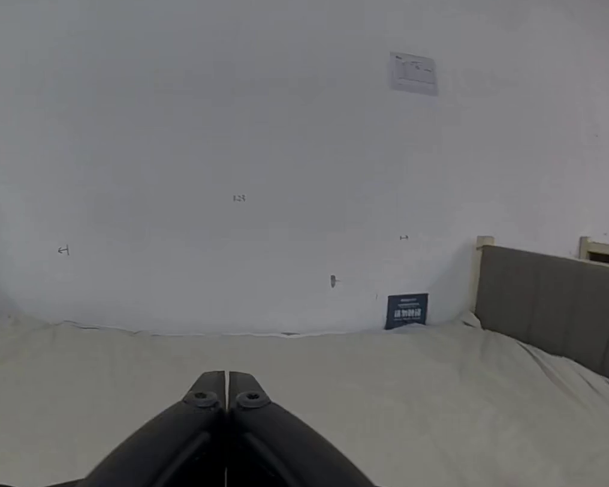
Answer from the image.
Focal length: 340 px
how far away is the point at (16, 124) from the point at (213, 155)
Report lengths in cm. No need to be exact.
81 centimetres
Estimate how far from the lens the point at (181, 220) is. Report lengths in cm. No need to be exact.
109 centimetres
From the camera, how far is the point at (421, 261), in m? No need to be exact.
1.29 metres
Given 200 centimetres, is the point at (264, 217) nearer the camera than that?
Yes
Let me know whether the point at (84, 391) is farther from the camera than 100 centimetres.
No
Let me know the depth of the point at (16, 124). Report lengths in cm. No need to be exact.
92 centimetres
